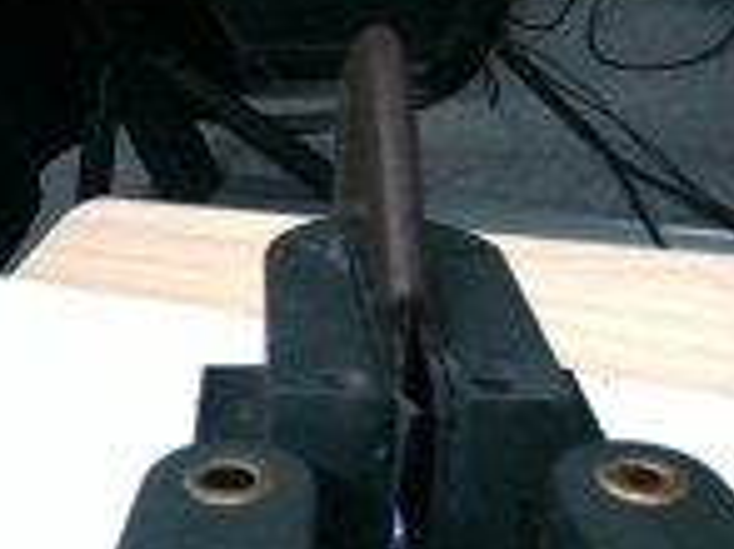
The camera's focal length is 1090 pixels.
Query: Estimate the camera's range to the point at (67, 491). I need it in millimetres. Just the number.
Result: 497
Query: How big is the depth gap between the point at (207, 281) and the point at (381, 331)? I need it in millimetres. Just the number.
Result: 523
Query: So how far away from us is the point at (52, 127) in this picture? I need it in millimetres. Just the number.
Result: 1688
Query: Checking: how far is the point at (456, 336) from my camera right now? I need it in millimetres. Just the number.
Result: 88
Query: Camera-to-point at (312, 197) range? I need it in millimetres. Just the number.
Result: 1728
Query: Now find how far the point at (456, 336) is from the point at (312, 197). I need it in millimetres. Just the number.
Result: 1648
